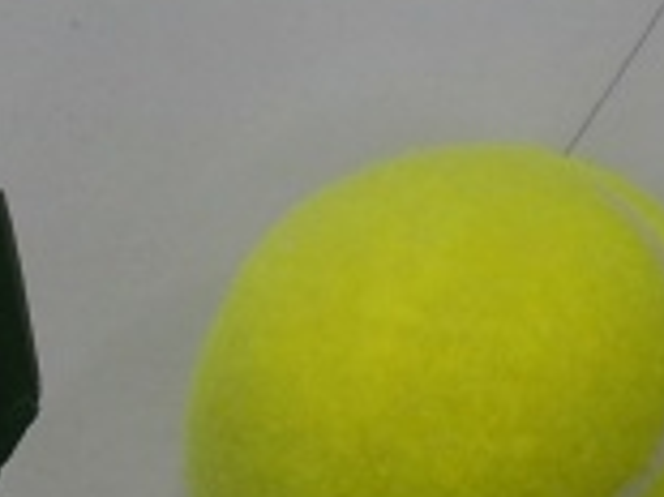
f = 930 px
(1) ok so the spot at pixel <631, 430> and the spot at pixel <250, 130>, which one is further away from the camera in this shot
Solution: The spot at pixel <250, 130> is further away.
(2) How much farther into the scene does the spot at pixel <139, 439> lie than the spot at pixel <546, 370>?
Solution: The spot at pixel <139, 439> is farther by 6.4 cm.
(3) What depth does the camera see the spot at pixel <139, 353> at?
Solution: About 14.6 cm.
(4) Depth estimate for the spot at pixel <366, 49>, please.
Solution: 16.3 cm, roughly.
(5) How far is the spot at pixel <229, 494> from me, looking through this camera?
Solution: 8.8 cm, roughly.
